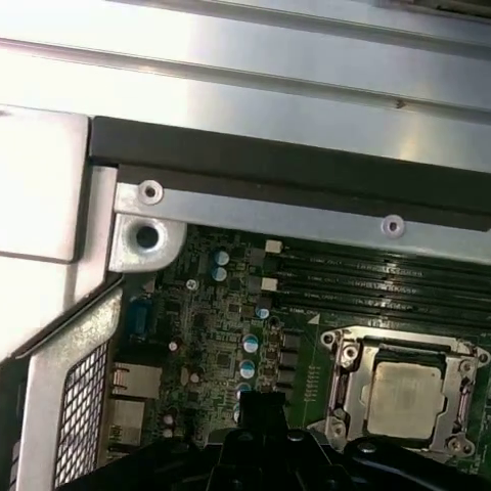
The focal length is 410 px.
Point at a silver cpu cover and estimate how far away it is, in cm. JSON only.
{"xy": [352, 380], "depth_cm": 23.1}
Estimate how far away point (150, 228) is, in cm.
8.7
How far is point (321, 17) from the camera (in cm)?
24.9
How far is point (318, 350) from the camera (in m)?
0.236
